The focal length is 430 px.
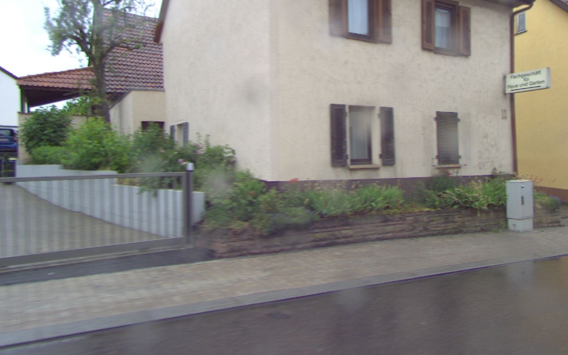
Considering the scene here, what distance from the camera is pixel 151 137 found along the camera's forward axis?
12856mm

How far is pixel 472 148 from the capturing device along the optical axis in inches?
451

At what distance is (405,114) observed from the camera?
10.2 meters

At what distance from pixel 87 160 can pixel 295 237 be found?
6.67m

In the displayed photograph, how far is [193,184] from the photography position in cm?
808

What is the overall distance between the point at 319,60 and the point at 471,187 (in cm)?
456

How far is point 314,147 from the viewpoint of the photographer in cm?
886

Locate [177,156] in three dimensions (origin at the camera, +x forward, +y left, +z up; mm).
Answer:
(8665, 2163, 416)

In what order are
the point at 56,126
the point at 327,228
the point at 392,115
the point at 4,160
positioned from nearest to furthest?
1. the point at 327,228
2. the point at 392,115
3. the point at 56,126
4. the point at 4,160

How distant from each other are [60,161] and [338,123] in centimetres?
903

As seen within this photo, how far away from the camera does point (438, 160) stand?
10.7 metres

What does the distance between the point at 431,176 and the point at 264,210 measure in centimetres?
498

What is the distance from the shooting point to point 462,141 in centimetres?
1126

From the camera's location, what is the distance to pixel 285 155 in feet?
27.9

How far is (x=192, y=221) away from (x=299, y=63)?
146 inches

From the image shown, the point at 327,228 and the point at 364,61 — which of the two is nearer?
the point at 327,228

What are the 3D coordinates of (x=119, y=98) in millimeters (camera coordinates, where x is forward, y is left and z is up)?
(15774, 6190, 2857)

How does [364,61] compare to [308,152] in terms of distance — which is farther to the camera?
[364,61]

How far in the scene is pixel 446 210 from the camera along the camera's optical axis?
969cm

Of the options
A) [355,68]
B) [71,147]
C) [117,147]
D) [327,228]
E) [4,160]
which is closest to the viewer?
[327,228]

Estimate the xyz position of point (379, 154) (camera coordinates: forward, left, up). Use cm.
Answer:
(970, -213, 50)

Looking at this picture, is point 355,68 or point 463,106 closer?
point 355,68

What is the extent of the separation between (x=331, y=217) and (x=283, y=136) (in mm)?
1768
